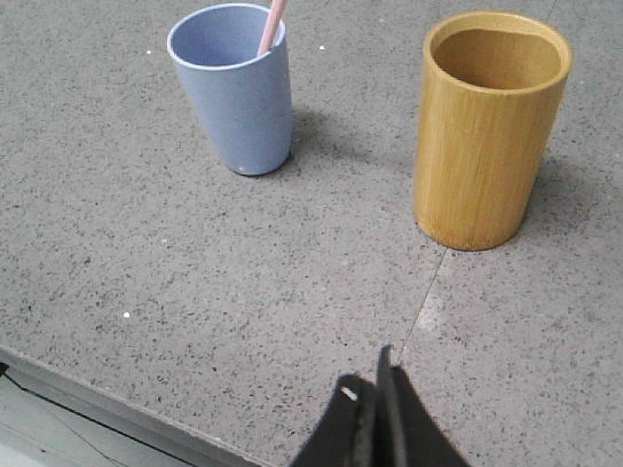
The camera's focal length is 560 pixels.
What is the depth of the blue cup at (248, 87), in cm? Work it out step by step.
True span ≈ 6.9 cm
Opposite edges: (187, 94), (288, 84)
Apparent span = √((288 - 187)² + (94 - 84)²) = 101 px
Distance = focal length · true span / apparent span = 560 · 6.9 / 101 = 38.3 cm
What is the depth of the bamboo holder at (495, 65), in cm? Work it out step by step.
True span ≈ 7.6 cm
Opposite edges: (419, 126), (549, 135)
Apparent span = √((549 - 419)² + (135 - 126)²) = 130 px
Distance = focal length · true span / apparent span = 560 · 7.6 / 130 = 32.7 cm
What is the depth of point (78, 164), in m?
0.46
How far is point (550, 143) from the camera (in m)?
0.46
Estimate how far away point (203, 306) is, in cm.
37.6
